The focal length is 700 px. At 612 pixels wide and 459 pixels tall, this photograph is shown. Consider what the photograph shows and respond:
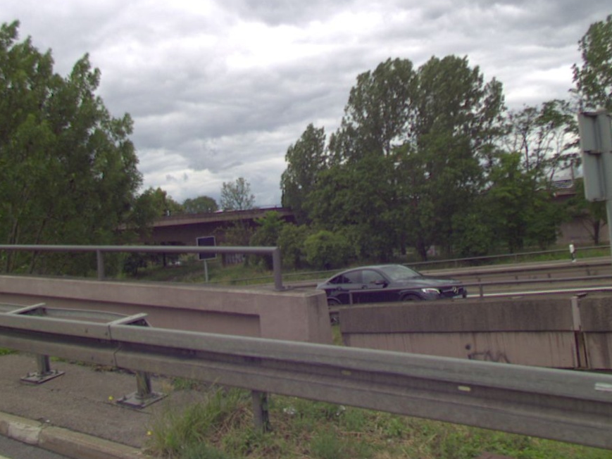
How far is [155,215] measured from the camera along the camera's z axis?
17715 millimetres

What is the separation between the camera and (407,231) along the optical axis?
66.3 metres

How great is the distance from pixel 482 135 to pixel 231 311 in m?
49.2

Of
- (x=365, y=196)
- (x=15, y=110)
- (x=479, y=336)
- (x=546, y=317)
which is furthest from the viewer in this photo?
(x=365, y=196)

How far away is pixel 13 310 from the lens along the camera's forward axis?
26.7 feet

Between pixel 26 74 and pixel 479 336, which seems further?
pixel 26 74

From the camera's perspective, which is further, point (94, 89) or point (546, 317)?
point (94, 89)

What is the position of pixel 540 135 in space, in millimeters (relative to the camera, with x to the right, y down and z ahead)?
(24924, -9780, 76226)

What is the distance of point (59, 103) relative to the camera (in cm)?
1514

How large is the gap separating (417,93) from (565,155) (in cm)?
1732

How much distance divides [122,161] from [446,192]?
4809 centimetres

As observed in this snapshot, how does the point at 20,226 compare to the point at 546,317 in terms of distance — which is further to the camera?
the point at 20,226

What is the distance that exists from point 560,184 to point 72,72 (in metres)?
68.1

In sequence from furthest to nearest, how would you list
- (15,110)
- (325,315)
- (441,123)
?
1. (441,123)
2. (325,315)
3. (15,110)

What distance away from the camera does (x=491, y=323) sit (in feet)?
44.2

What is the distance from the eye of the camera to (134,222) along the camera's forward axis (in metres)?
17.4

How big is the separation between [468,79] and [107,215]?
218 feet

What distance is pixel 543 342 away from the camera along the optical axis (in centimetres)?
1286

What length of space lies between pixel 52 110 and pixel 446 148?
2090 inches

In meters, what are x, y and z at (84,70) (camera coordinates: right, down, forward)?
(-4.96, -3.46, 15.42)

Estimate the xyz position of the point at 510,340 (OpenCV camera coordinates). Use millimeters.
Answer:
(3765, 1980, 13260)

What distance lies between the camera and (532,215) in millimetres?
62968

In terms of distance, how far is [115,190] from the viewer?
51.3ft
